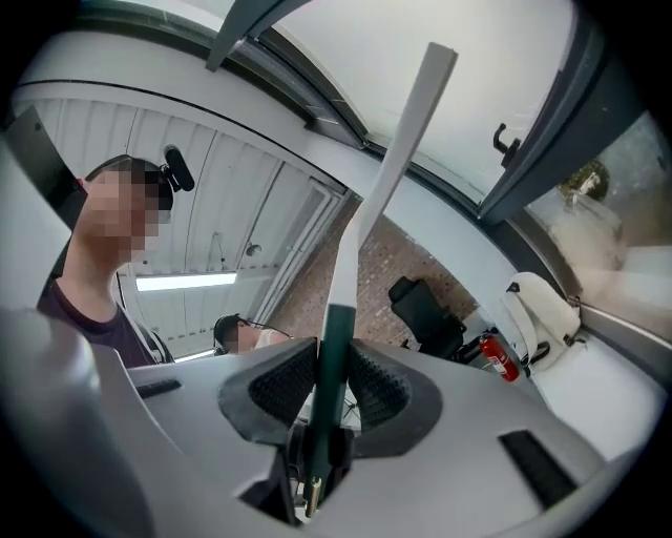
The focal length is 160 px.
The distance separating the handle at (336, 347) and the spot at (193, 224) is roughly 2.02 m.
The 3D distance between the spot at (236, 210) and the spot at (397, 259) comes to 2.03 m.
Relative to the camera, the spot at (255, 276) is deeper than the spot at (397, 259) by 0.56 m.
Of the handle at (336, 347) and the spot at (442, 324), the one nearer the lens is the handle at (336, 347).
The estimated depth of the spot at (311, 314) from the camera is 2.71 m.
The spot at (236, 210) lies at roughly 1.65 m from the camera.
